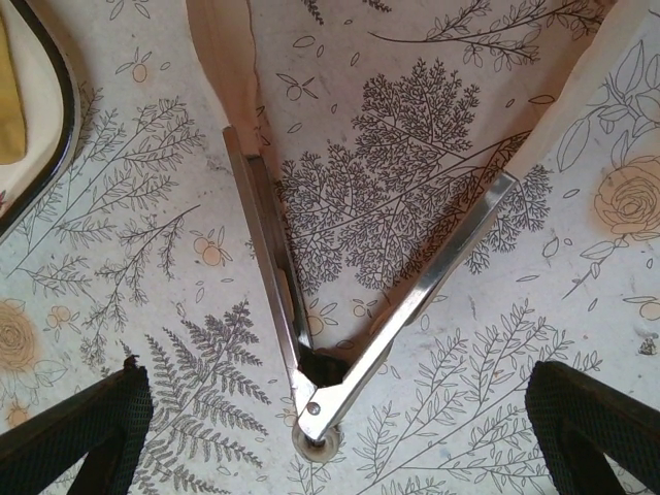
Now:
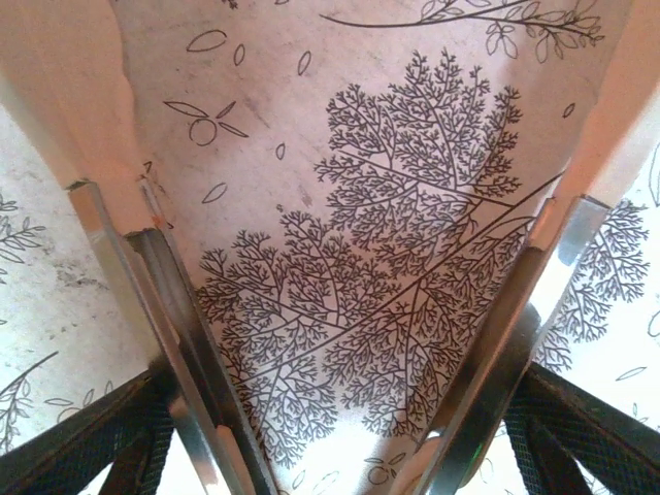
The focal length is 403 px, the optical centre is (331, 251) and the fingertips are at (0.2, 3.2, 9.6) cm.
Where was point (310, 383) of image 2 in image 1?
[329, 247]
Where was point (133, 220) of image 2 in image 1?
[250, 148]
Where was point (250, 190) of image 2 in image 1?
[313, 128]
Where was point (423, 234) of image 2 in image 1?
[407, 168]
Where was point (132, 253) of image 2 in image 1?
[247, 165]
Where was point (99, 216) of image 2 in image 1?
[235, 145]
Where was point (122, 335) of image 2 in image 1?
[233, 201]
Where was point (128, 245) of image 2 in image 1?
[246, 161]
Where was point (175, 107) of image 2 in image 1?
[281, 77]
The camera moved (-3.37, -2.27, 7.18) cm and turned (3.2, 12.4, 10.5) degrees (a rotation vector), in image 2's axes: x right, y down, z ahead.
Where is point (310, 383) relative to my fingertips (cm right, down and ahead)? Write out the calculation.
In image 1: (329, 247)
Lens distortion: small
Corrected for the turn = (329, 247) rotated by (-3.2, -12.4, -10.5) degrees = (242, 278)
Parallax in y = 278 - 383 = -105 px
Pixels from centre = 278 - 251 = 27 px
Depth = (focal length · move down - pixels from centre · move ahead) / parallax = (403 · (-2.27) - 27 · 7.18) / (-105) = (-914.81 - 193.86) / (-105) = -1108.67 / (-105) = 10.6 cm
Right of the camera = (x - centre x) · depth / focal length = (310 - 331) · 10.6 / 403 = -0.6 cm
Down from the camera = (y - centre y) · depth / focal length = (383 - 251) · 10.6 / 403 = 3.5 cm
From the fingertips = (right, down, depth) - fingertips = (-0.6, 3.5, 10.6) - (0.2, 3.2, 9.6) = (-0.8, 0.3, 1.0) cm
Between the fingers? maybe
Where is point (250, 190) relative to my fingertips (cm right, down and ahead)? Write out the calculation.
In image 1: (313, 128)
Lens distortion: small
Corrected for the turn = (313, 128) rotated by (-3.2, -12.4, -10.5) degrees = (204, 161)
Parallax in x = 204 - 250 = -46 px
Pixels from centre = 204 - 331 = -127 px
Depth = (focal length · move right - pixels from centre · move ahead) / parallax = (403 · (-3.37) - (-127) · 7.18) / (-46) = (-1358.11 - (-911.86)) / (-46) = -446.25 / (-46) = 9.7 cm
Right of the camera = (x - centre x) · depth / focal length = (250 - 331) · 9.7 / 403 = -1.9 cm
Down from the camera = (y - centre y) · depth / focal length = (190 - 251) · 9.7 / 403 = -1.5 cm
From the fingertips = (right, down, depth) - fingertips = (-1.9, -1.5, 9.7) - (0.2, 3.2, 9.6) = (-2.1, -4.7, 0.1) cm
Between the fingers? no
